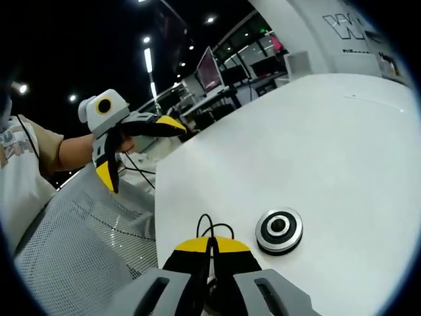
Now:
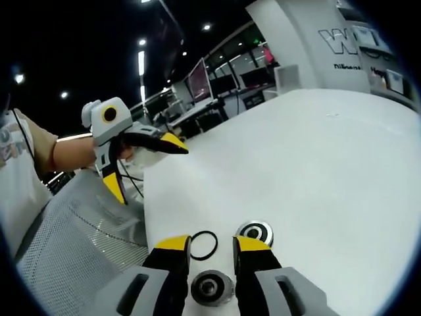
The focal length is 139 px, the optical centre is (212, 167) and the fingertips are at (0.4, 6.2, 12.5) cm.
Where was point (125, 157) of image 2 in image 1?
[126, 148]
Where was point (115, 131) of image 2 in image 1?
[111, 122]
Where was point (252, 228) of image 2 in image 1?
[278, 218]
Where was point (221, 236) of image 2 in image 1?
[237, 229]
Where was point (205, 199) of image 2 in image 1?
[220, 188]
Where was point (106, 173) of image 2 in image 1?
[100, 163]
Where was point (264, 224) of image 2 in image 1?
[292, 212]
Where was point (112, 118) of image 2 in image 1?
[106, 110]
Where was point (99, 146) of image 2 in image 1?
[97, 139]
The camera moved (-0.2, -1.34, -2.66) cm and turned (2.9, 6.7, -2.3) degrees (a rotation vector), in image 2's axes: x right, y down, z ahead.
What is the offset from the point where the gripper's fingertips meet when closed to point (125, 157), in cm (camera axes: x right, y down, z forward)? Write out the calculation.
Match in image 1: (126, 148)
Lens distortion: too large to triangulate
Estimated depth ≈ 24.3 cm
Right of the camera ≈ -17.7 cm
Down from the camera ≈ -2.1 cm
From the fingertips = (right, down, depth) − fingertips = (-17.7, -2.1, 24.3) − (0.4, 6.2, 12.5) = (-18.1, -8.3, 11.8) cm
Between the fingers? no
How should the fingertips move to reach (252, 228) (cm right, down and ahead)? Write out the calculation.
Match in image 1: (278, 218)
Lens distortion: too large to triangulate
Estimated depth ≈ 13.6 cm
Right of the camera ≈ 4.4 cm
Down from the camera ≈ 6.7 cm
From the fingertips = (right, down, depth) − fingertips = (4.4, 6.7, 13.6) − (0.4, 6.2, 12.5) = (4.0, 0.5, 1.1) cm
Between the fingers? maybe
